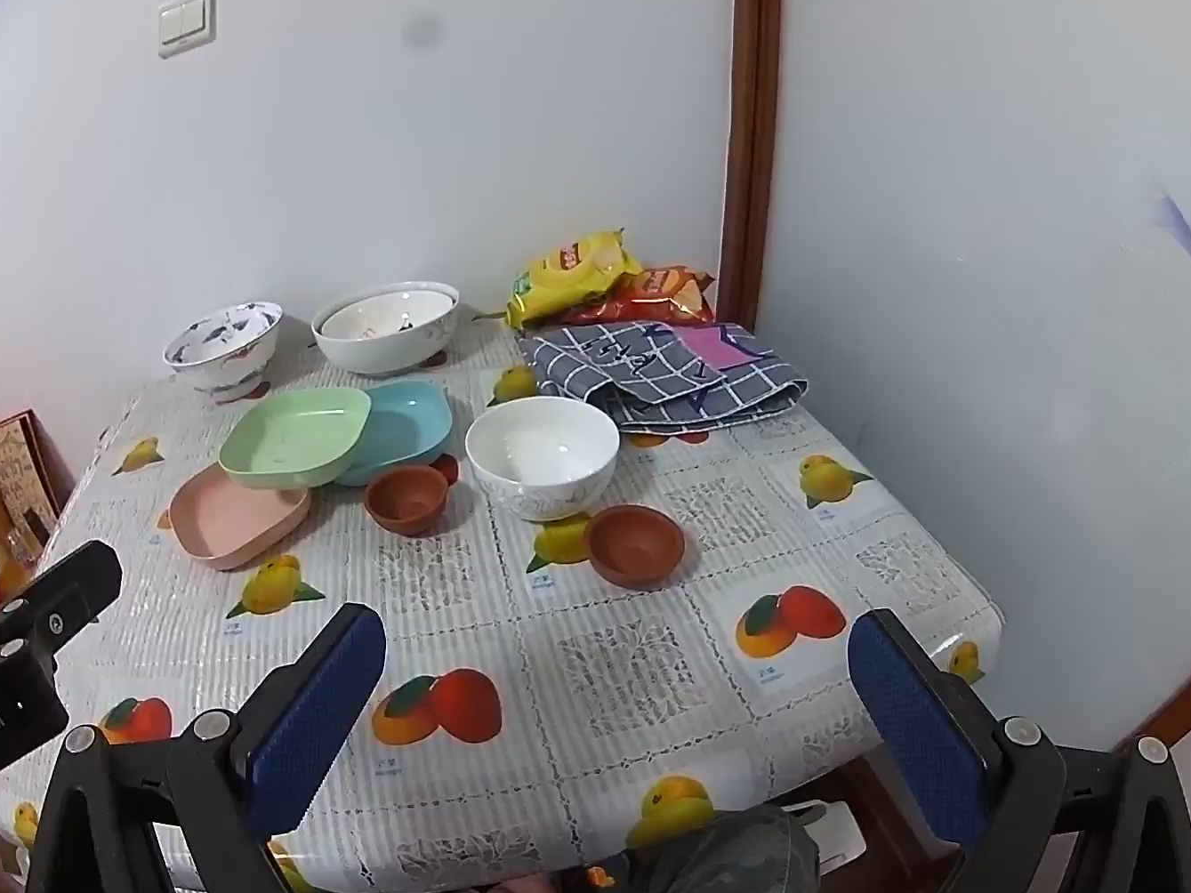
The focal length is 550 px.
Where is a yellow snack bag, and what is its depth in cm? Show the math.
Position in the image: (574, 275)
Edges: (506, 310), (624, 250)
Size in the image = sqrt((624 - 506)^2 + (310 - 250)^2) = 132 px
Actual size: about 16.9 cm
Distance = focal length * actual size / size in the image = 550 * 16.9 / 132 = 70.4 cm
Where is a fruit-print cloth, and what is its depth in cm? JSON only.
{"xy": [633, 717], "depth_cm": 30.5}
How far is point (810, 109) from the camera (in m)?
0.606
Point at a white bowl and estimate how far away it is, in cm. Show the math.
Position in the image: (544, 455)
Edges: (469, 458), (616, 458)
Size in the image = 616 - 469 = 147 px
Actual size: about 11.7 cm
Distance = focal length * actual size / size in the image = 550 * 11.7 / 147 = 43.8 cm
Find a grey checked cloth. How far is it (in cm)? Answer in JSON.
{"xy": [663, 380], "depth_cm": 57.1}
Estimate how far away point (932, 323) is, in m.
0.519
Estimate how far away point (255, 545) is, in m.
0.368
